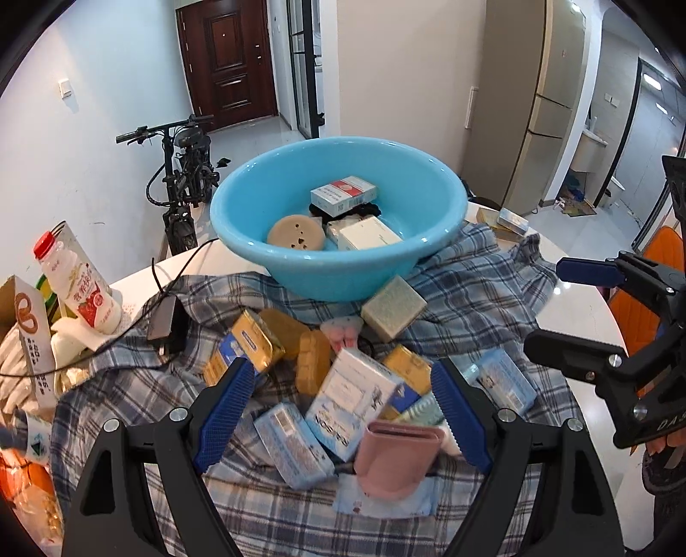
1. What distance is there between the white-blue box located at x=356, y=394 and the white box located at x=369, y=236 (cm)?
My estimate is 18.1 centimeters.
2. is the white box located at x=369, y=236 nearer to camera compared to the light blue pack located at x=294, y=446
No.
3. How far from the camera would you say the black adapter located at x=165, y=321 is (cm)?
I'd say 26.4 centimeters.
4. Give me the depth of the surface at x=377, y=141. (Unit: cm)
Somewhere near 36.7 centimeters.
